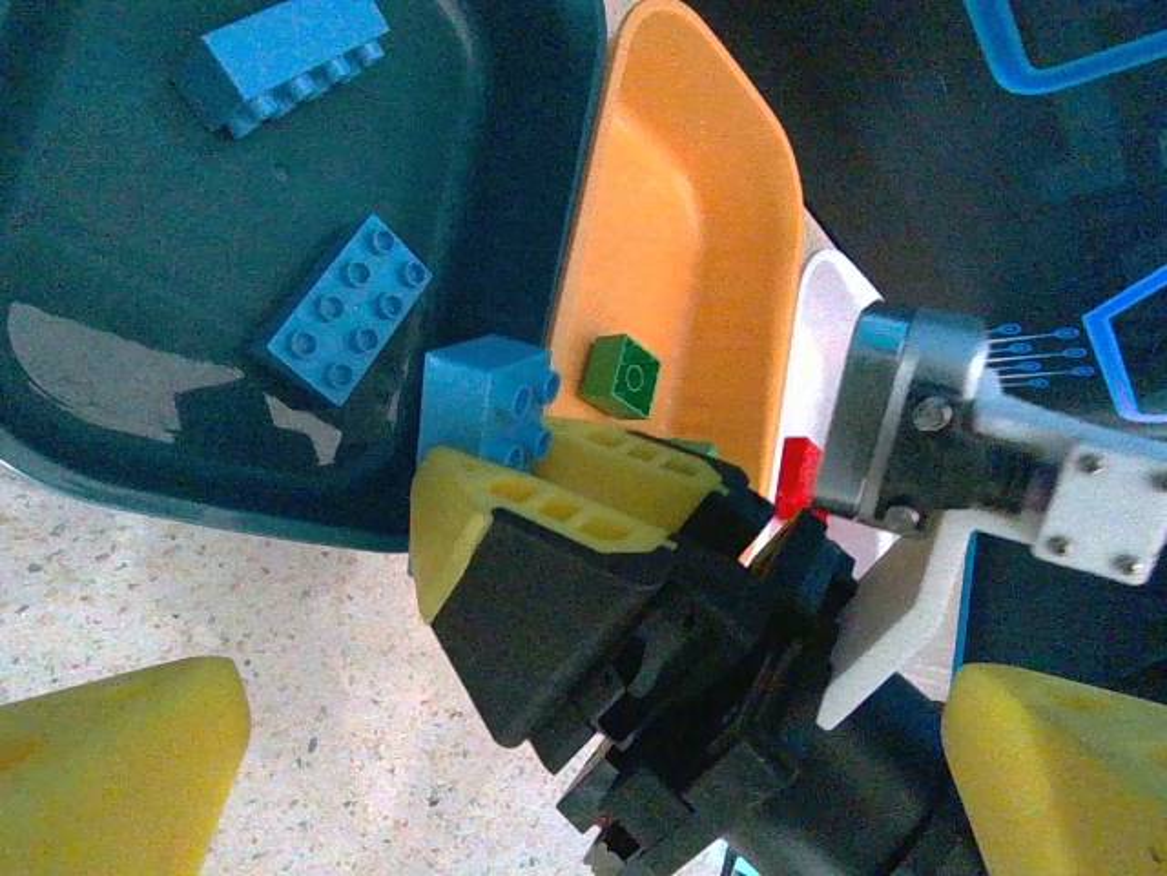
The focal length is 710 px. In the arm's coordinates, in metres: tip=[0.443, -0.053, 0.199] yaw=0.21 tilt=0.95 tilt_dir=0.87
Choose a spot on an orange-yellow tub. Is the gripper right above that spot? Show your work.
Orange-yellow tub: pixel (686, 245)
Going straight down, the gripper lands at: (153, 568)
Offset right in the image ≈ 0.262 m
Offset up in the image ≈ 0.161 m
Image right, in the arm's axes = (cos(yaw), sin(yaw)) = (cos(0.21), sin(0.21)) = (0.978, 0.208)
Image up, in the arm's axes = (-sin(yaw), cos(yaw)) = (-0.208, 0.978)
Move = offset right × image right + offset up × image up = 0.262 × (0.978, 0.208) + 0.161 × (-0.208, 0.978) = (0.223, 0.212) m
Goal = tip + move = (0.443, -0.053) + (0.223, 0.212) = (0.666, 0.159) m
Length of the move = √(0.223² + 0.212²) = 0.308 m
Lined up (within 0.02 m)? 0.308 ≥ 0.02, so no
